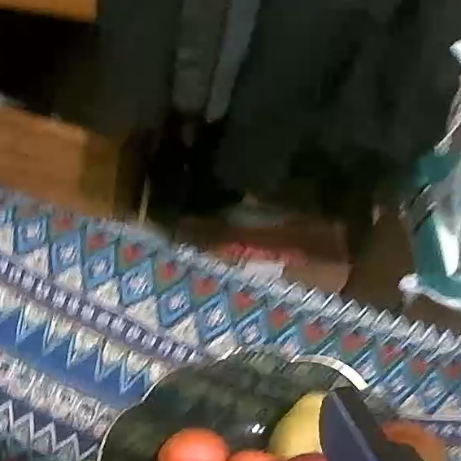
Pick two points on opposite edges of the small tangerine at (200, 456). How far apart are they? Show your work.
Actual size: about 4.6 cm
Edge pixels: (158, 451), (227, 460)
Size in the image = sqrt((227 - 158)^2 + (460 - 451)^2) = 70 px
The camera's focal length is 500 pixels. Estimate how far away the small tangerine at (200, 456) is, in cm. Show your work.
Depth = focal length * actual size / size in the image = 500 * 4.6 / 70 = 32.9 cm
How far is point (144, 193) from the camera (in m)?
0.97
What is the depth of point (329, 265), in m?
0.79
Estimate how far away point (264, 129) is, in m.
0.56
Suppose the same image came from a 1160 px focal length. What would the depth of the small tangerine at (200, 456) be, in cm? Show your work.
Depth = focal length * actual size / size in the image = 1160 * 4.6 / 70 = 76.2 cm
